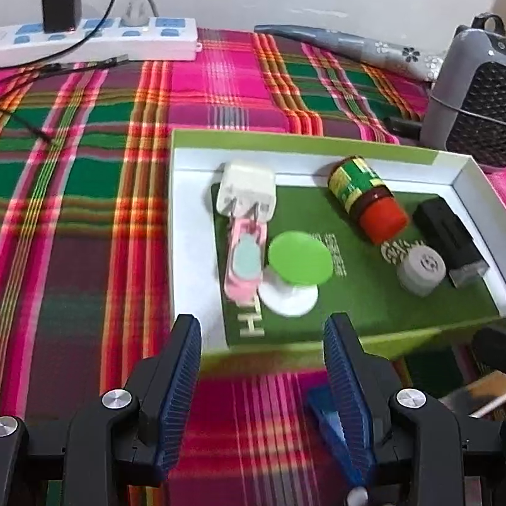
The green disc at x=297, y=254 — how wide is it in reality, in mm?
32 millimetres or so.
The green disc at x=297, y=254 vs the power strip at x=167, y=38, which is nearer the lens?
Closer: the green disc
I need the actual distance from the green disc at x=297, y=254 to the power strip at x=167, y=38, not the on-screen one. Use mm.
Approximately 288 millimetres.
